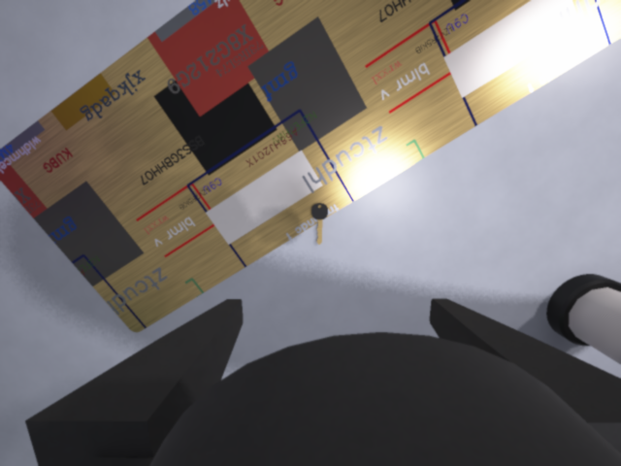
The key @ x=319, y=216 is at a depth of 0.32 m.
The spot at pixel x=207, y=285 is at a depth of 0.34 m.
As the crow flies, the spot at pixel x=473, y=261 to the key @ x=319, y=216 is 0.20 m.
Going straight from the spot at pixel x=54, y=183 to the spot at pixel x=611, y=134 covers 0.63 m.
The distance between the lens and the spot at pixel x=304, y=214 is 0.32 m.
